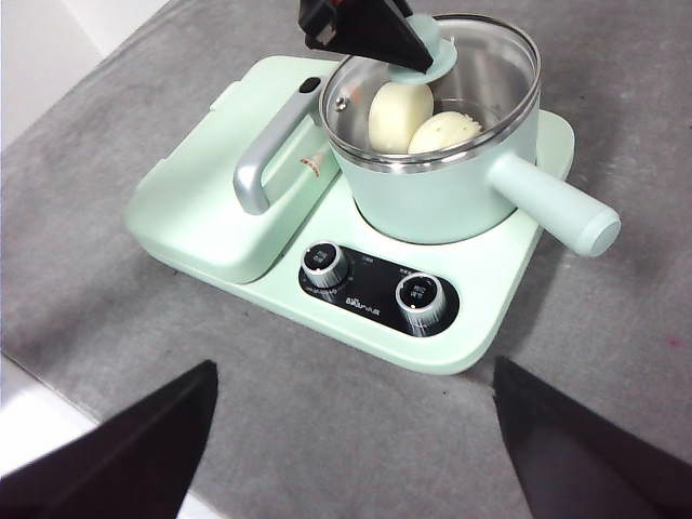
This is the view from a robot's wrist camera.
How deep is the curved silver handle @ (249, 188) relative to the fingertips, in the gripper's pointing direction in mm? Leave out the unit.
275

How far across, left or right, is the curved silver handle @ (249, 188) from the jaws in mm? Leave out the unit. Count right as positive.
-84

